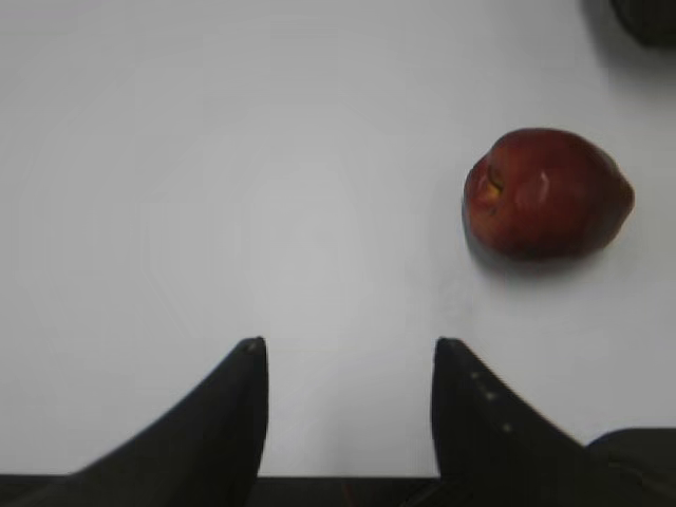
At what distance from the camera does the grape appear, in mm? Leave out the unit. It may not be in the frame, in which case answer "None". None
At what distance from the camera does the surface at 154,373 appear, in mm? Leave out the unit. 294
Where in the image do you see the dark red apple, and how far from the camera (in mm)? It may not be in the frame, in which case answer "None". 547,193, 257 mm
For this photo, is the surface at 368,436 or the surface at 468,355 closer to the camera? surface at 468,355
